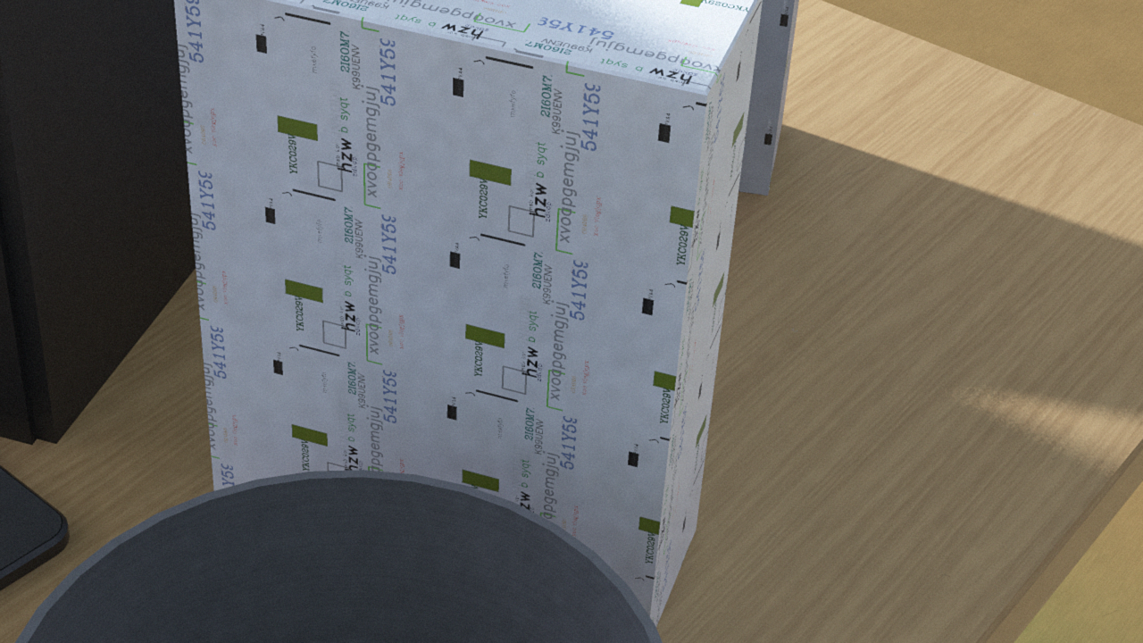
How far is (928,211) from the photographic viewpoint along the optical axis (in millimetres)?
844

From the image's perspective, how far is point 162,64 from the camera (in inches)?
28.20

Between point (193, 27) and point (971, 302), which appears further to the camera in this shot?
point (971, 302)

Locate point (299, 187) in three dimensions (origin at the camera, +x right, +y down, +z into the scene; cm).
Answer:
(-7.8, -3.8, 57.1)

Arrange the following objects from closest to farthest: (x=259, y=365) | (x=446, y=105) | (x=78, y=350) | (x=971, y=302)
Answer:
(x=446, y=105), (x=259, y=365), (x=78, y=350), (x=971, y=302)

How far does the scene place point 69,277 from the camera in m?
0.68

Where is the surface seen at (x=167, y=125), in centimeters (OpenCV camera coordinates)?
(-14.8, -7.2, 73.2)

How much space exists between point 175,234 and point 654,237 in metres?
0.28

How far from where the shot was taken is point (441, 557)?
1.880ft

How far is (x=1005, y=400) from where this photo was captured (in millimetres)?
749

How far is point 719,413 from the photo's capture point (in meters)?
0.73

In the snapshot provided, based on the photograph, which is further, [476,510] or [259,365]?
[259,365]

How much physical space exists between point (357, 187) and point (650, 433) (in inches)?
4.38

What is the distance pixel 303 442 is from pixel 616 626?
14.3 cm

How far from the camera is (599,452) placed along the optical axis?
0.59m

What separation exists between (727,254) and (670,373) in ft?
0.18

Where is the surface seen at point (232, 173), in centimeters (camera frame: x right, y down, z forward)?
(-9.8, -4.3, 57.6)

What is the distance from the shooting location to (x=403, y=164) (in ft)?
1.82

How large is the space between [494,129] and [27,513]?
0.769 ft

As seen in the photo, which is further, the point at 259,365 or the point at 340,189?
the point at 259,365

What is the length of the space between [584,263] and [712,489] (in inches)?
6.77

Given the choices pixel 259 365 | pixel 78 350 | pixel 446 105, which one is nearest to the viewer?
pixel 446 105

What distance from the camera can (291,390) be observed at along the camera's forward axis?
2.036ft
